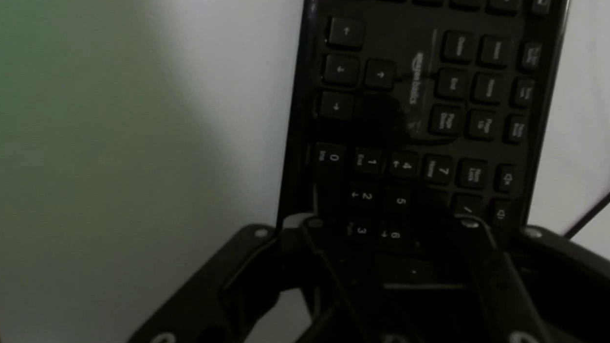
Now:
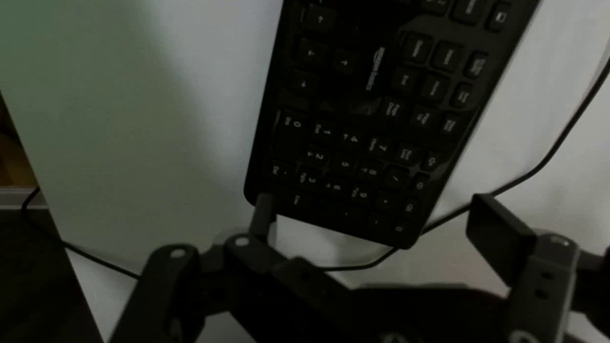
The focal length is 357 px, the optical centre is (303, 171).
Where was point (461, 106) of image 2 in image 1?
[525, 104]
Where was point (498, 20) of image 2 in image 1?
[541, 3]
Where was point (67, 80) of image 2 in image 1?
[45, 148]
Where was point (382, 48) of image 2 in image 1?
[420, 53]
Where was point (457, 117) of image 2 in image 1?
[524, 118]
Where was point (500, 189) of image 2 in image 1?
[591, 213]
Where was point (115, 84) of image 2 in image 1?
[106, 146]
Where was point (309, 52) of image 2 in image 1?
[339, 68]
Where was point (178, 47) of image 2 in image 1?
[183, 92]
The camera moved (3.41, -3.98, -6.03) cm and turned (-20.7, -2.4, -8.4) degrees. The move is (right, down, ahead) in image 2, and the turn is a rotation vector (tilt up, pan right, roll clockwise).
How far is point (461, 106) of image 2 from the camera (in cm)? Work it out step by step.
Match in image 1: (525, 104)
Lens distortion: small
Without the rotation = (525, 104) rotated by (20.7, 2.4, 8.4) degrees = (597, -7)
Disparity in x = 597 - 461 = 136 px
Pixels from centre = 597 - 303 = 294 px
Depth = (focal length · move right - pixels from centre · move ahead) / disparity = (357 · 3.41 - 294 · (-6.03)) / 136 = (1217.37 - (-1772.82)) / 136 = 2990.19 / 136 = 22.0 cm
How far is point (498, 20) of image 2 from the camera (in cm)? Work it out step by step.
Match in image 1: (541, 3)
Lens distortion: small
Without the rotation = (541, 3) rotated by (20.7, 2.4, 8.4) degrees = (675, -151)
Disparity in x = 675 - 498 = 177 px
Pixels from centre = 675 - 303 = 372 px
Depth = (focal length · move right - pixels from centre · move ahead) / disparity = (357 · 3.41 - 372 · (-6.03)) / 177 = (1217.37 - (-2243.16)) / 177 = 3460.53 / 177 = 19.6 cm
